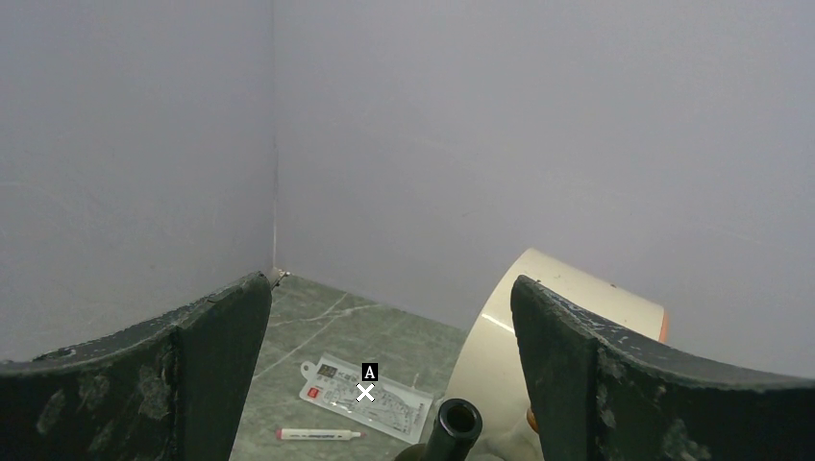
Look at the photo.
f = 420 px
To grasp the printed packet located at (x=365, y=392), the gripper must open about 74 millimetres.
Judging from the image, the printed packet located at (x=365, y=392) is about 190 millimetres long.
